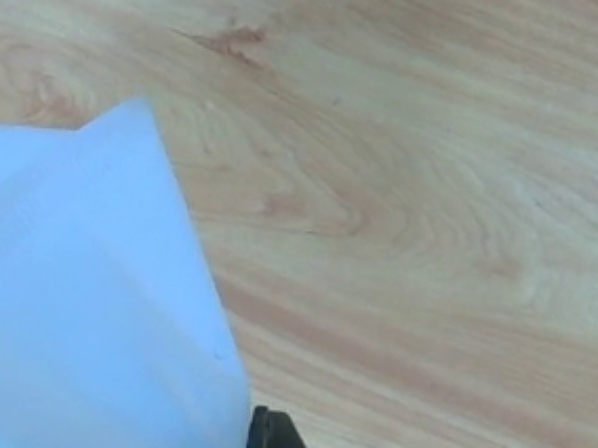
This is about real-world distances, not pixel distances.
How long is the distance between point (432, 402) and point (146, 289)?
17.4 centimetres

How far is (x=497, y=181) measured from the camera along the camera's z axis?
282 millimetres

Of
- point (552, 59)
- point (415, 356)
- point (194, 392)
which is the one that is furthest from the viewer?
point (415, 356)

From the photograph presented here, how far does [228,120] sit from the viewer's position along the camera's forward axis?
29.4 centimetres

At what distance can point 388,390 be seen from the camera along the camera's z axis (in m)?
0.300

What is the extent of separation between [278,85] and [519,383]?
0.401ft

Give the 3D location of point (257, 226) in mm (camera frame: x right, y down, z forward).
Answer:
(-14, 1, 298)

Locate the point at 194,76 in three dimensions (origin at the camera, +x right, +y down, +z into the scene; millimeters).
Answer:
(-34, -46, 293)

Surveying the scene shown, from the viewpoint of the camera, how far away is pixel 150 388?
138 millimetres

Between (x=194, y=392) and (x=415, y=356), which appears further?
(x=415, y=356)

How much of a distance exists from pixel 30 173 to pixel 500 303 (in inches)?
7.04

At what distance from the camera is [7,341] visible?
13.4 cm

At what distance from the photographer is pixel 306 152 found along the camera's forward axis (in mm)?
291

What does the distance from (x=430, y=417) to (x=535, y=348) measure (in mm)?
41

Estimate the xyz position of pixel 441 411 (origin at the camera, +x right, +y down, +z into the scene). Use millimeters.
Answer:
(47, 62, 298)

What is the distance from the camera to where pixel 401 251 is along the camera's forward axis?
0.291 metres

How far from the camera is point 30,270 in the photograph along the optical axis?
0.140 metres

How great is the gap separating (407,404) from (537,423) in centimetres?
4.2

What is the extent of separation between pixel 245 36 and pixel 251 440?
18.9cm

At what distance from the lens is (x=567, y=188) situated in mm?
279

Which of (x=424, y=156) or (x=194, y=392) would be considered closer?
(x=194, y=392)

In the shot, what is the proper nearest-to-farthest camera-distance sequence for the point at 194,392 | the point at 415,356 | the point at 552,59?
1. the point at 194,392
2. the point at 552,59
3. the point at 415,356

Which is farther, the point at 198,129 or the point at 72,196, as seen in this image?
the point at 198,129
